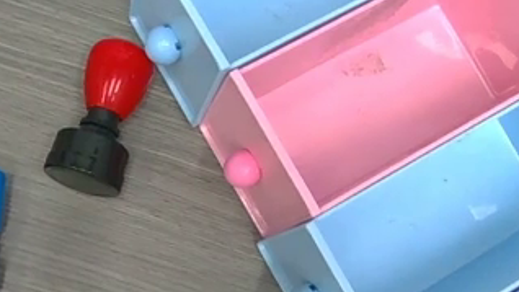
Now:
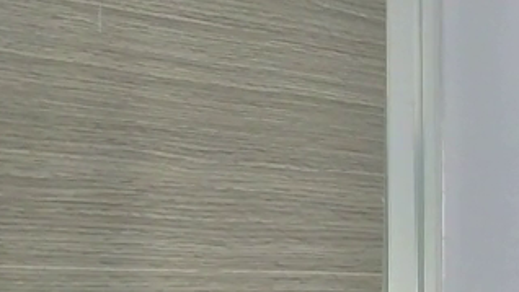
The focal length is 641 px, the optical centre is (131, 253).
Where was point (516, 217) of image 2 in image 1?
out of view
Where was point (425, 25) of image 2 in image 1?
out of view
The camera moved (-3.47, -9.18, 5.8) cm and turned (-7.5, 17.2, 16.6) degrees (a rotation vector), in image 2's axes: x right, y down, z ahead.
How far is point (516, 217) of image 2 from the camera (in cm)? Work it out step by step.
Match in image 1: out of view, so can't triangulate
Depth ≈ 39.8 cm
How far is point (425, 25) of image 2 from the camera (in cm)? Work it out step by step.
Match in image 1: out of view, so can't triangulate
Depth ≈ 41.5 cm
